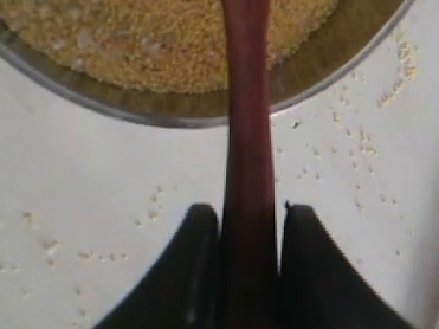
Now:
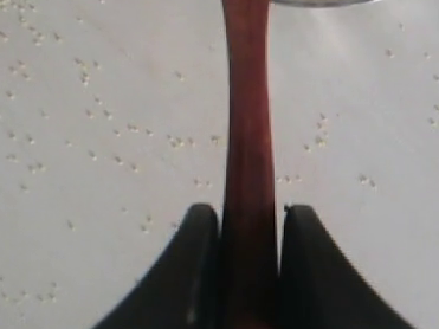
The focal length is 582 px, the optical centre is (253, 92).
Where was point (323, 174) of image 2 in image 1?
[152, 251]
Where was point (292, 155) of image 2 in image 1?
[119, 232]
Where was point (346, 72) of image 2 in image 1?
[189, 142]
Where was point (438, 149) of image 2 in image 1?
hidden
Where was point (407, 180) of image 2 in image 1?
hidden
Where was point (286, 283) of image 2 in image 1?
on the gripper
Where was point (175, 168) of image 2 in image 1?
out of view
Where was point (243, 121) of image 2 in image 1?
moved
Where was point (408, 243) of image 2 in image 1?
hidden
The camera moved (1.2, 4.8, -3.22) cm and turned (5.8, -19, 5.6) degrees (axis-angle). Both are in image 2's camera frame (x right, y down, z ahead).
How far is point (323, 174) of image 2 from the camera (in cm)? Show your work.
Match in image 1: (152, 251)
Lens distortion: small
Without the rotation = (152, 251) rotated by (-5.8, 19, -5.6) degrees = (366, 317)
Parallax in y = 317 - 174 = 143 px
Pixels from centre = 317 - 92 = 225 px
Depth = (focal length * move down - pixels from centre * move ahead) / parallax = (582 * 4.8 - 225 * (-3.22)) / 143 = (2793.6 - (-724.5)) / 143 = 3518.1 / 143 = 24.6 cm
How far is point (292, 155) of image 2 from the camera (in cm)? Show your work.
Match in image 1: (119, 232)
Lens distortion: small
Without the rotation = (119, 232) rotated by (-5.8, 19, -5.6) degrees = (331, 297)
Parallax in y = 297 - 155 = 142 px
Pixels from centre = 297 - 92 = 205 px
Depth = (focal length * move down - pixels from centre * move ahead) / parallax = (582 * 4.8 - 205 * (-3.22)) / 142 = (2793.6 - (-660.1)) / 142 = 3453.7 / 142 = 24.3 cm
